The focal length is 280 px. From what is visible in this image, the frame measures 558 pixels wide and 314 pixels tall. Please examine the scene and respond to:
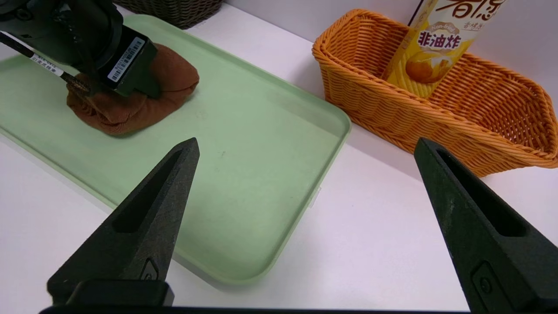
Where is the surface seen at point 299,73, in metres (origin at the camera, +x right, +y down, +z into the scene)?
(0.029, -0.135, 0.449)

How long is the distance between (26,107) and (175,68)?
6.49 inches

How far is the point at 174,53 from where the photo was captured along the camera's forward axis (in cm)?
31.8

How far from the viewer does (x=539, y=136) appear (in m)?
0.322

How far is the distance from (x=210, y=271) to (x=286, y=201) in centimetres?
9.9

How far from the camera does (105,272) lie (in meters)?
0.061

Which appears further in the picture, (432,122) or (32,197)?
(432,122)

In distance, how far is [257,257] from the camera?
247mm

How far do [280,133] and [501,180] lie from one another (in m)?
0.304

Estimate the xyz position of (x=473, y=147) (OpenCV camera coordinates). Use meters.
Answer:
(0.211, -0.013, 0.308)

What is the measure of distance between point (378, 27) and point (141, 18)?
1.216 feet

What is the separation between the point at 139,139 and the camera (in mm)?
304

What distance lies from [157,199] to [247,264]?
178 mm

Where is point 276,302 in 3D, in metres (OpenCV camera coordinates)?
(-0.004, 0.116, 0.228)

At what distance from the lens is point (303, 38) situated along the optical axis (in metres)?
0.526

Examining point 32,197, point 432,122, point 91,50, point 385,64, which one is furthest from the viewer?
point 385,64

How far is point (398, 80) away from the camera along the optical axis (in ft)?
1.160

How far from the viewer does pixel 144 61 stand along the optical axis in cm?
24.1

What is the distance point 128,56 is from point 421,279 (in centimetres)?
32.7

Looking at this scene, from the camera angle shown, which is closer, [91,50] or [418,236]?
[91,50]

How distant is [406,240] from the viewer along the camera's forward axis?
0.947 feet

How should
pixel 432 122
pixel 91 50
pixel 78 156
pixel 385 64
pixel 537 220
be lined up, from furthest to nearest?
pixel 385 64 → pixel 537 220 → pixel 432 122 → pixel 78 156 → pixel 91 50

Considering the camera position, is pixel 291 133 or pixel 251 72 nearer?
pixel 291 133
